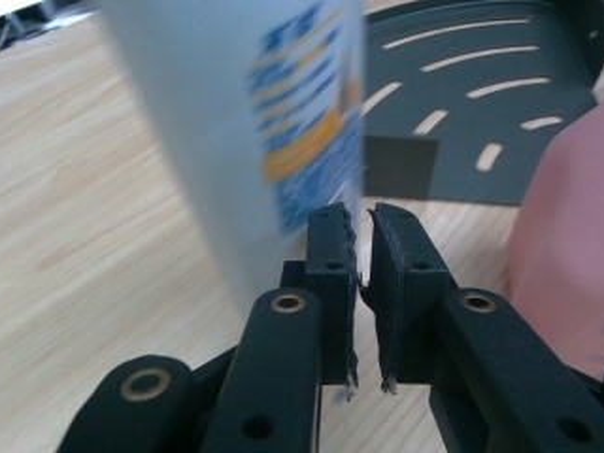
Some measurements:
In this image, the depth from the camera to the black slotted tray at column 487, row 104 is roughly 24.6 cm.
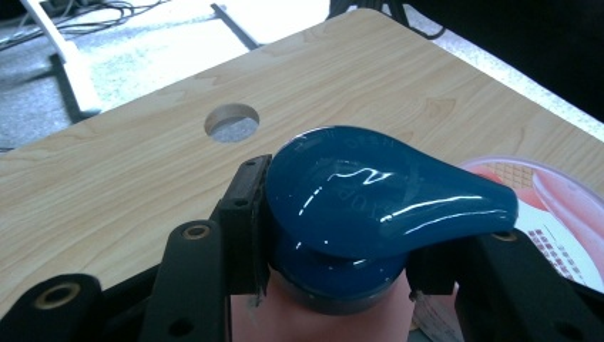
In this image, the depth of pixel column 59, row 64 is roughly 131.7 cm.
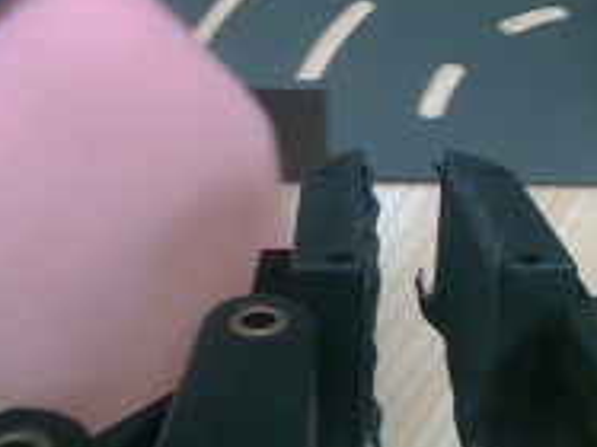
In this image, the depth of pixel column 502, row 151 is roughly 19.7 cm.
